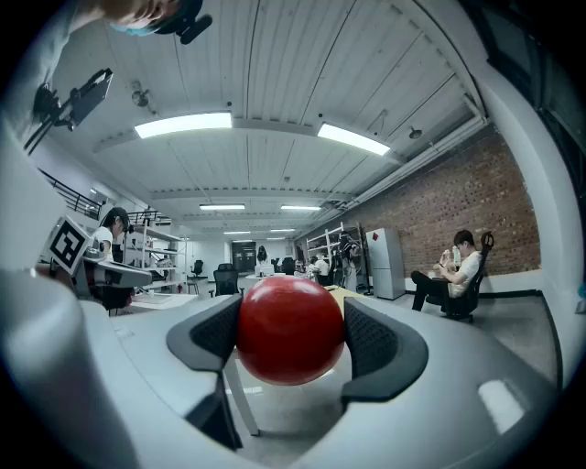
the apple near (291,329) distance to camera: 0.08 m.
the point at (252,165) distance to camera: 2.40 m.
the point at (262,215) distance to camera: 5.00 m.
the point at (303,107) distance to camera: 1.36 m.
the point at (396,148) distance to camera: 2.02 m.
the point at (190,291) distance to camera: 4.06 m.
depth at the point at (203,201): 3.51 m.
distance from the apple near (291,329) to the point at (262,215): 5.10 m.
